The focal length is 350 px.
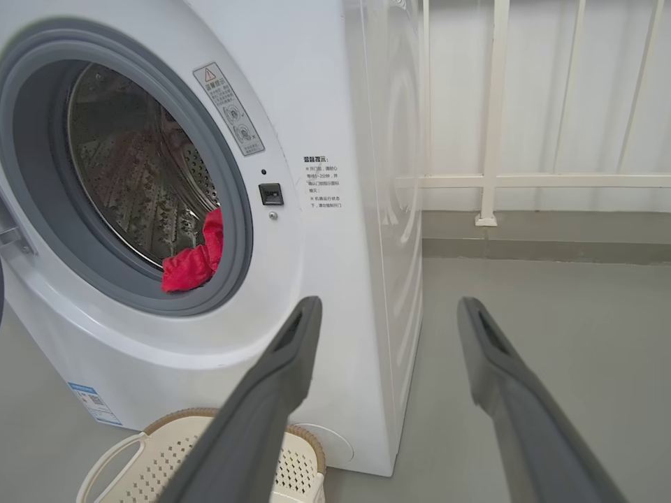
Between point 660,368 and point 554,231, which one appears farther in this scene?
point 554,231

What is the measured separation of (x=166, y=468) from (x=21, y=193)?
1.365 feet

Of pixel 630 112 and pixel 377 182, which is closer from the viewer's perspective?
pixel 377 182

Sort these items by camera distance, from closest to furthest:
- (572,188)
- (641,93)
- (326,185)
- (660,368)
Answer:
(326,185), (660,368), (641,93), (572,188)

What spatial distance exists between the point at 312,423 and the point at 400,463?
0.174 meters

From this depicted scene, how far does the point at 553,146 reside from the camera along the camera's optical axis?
3.147ft

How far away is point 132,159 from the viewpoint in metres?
0.629

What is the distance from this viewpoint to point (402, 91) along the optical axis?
0.431m

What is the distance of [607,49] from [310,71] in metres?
1.007

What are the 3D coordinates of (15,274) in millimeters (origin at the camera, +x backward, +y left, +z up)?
(-510, 447, -33)

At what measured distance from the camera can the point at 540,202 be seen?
1.087 meters

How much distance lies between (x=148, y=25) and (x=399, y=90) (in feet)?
0.863

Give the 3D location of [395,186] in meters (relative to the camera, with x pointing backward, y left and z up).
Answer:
(-0.416, -0.073, 0.081)

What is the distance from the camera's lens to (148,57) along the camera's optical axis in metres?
0.311

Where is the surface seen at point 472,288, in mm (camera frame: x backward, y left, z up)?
(-897, -372, -101)

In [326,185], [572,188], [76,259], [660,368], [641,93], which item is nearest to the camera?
[326,185]

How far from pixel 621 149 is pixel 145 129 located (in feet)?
3.974

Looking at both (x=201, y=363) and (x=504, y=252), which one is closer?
(x=201, y=363)

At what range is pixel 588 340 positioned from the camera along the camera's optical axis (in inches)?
26.45

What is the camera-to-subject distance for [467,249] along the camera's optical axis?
40.17 inches

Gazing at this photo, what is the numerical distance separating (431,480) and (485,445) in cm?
10.6

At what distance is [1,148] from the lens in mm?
420

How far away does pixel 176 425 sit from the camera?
0.522m
